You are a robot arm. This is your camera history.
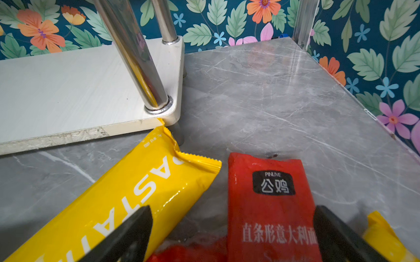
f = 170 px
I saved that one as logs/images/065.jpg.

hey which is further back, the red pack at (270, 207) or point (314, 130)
point (314, 130)
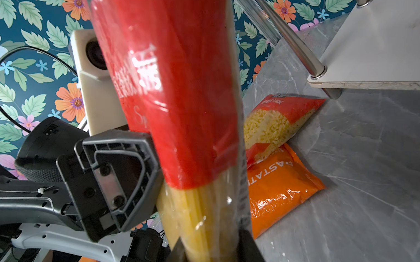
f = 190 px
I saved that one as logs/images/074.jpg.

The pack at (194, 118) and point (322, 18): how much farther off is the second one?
51.2 centimeters
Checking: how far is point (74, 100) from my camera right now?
60.1 centimeters
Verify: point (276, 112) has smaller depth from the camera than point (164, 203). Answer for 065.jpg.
no
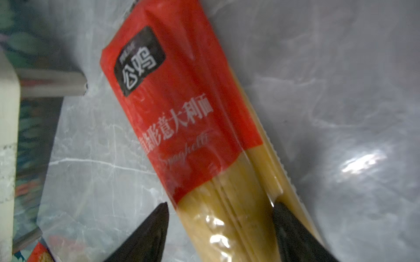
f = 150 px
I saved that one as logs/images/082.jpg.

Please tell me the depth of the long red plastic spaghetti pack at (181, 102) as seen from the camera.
7.9 centimeters
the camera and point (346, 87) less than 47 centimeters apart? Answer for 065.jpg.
yes
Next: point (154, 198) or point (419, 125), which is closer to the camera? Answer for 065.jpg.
point (154, 198)
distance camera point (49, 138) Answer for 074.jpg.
18.7 centimeters
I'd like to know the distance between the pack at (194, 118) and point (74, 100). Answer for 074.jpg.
69.4 centimeters
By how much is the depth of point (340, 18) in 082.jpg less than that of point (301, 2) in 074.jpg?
50.5 centimeters
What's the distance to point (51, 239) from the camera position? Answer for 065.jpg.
13.5 centimeters
